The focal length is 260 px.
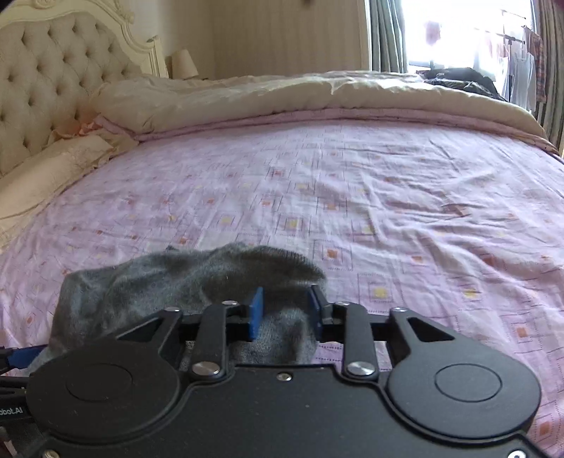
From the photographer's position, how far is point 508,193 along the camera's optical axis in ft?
0.994

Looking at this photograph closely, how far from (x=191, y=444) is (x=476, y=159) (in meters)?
0.567

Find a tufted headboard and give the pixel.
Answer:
(46,81)

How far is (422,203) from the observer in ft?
0.991

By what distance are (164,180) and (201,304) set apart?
370 millimetres

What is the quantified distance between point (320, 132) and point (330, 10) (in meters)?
1.884

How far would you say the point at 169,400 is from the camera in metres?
0.043

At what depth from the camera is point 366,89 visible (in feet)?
2.196

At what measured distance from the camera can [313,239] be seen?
0.268 metres

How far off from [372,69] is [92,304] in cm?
241.4

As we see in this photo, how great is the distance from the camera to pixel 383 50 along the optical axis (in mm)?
1863

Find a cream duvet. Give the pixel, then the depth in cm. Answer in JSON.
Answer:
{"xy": [317, 94], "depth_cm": 69.4}

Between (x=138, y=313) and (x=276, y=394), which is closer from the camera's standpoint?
(x=276, y=394)

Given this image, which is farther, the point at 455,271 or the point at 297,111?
the point at 297,111

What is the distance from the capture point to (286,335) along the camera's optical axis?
0.140m

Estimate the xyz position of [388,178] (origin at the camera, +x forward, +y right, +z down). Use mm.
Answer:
(369, 154, -77)

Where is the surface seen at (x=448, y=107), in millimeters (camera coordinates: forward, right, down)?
(629, 501, -374)

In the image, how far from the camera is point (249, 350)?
128 millimetres

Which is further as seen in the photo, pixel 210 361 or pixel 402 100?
pixel 402 100
